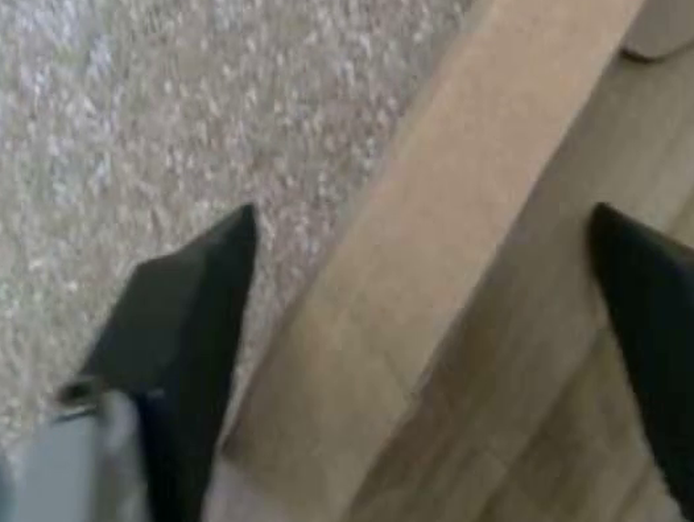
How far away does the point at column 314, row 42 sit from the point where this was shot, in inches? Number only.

6.3

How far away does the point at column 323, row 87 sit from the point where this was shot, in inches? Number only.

6.2

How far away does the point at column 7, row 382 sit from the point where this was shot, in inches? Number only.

7.0

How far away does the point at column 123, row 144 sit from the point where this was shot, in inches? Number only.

6.9

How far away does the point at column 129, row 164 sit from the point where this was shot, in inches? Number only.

6.9

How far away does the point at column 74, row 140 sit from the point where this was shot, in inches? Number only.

7.2

